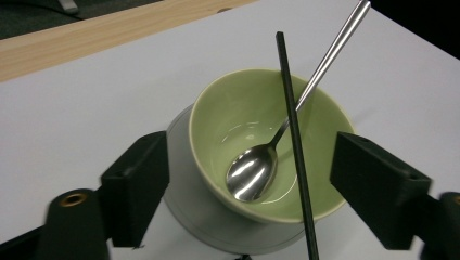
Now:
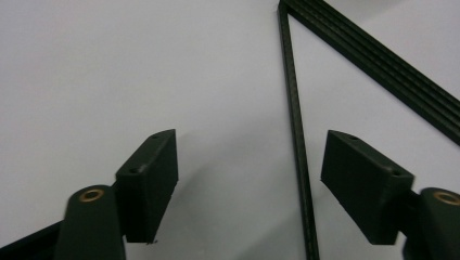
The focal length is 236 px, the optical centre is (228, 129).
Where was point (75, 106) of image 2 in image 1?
out of view
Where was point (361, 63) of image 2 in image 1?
out of view
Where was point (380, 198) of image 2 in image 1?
on the gripper
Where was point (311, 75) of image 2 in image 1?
out of view
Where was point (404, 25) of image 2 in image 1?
out of view
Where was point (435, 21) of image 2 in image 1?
out of view
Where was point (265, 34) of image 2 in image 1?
out of view
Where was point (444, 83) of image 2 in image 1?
out of view
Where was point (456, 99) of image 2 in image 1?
out of view
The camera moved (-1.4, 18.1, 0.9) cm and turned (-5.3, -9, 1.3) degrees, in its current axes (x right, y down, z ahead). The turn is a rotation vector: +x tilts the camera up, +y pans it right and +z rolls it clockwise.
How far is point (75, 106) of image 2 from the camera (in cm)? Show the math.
Same point in image 1: out of view, so can't triangulate
Depth by eye ≈ 13.1 cm
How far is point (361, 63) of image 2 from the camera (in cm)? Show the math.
Same point in image 1: out of view, so can't triangulate
Depth by eye ≈ 14.2 cm
